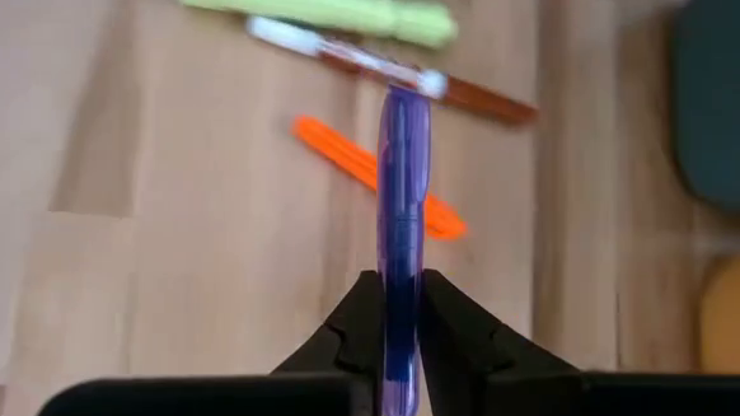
[INFO] the point at (411, 149) depth value: 4 inches
[INFO] camera proximity the slim translucent purple plastic marker near (403, 242) vs the point at (89, 234): The slim translucent purple plastic marker near (403, 242)
[INFO] the point at (324, 31) camera distance: 8 inches
[INFO] direct distance the point at (411, 149)–the point at (324, 31): 5 inches
[INFO] estimated depth of the point at (71, 167): 7 inches
[INFO] the point at (449, 27) range from camera: 8 inches
